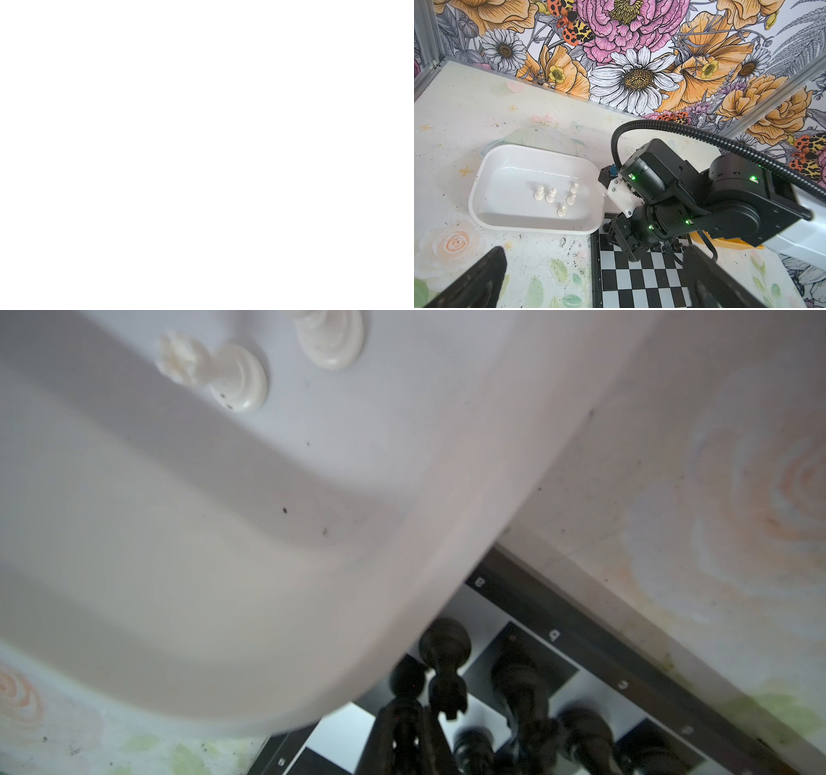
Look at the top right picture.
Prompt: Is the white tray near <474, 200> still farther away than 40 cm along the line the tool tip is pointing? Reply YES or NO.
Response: NO

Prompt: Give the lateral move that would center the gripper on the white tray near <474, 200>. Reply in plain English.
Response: Probably 20.4 cm left.

